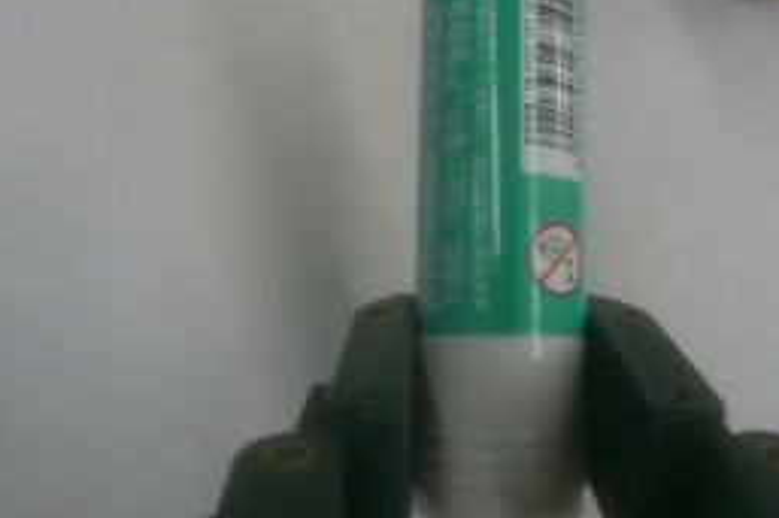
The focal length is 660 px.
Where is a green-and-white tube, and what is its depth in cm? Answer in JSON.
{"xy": [498, 225], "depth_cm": 7.4}
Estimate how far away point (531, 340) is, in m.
0.074
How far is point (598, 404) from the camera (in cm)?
7.6
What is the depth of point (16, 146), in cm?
13.1
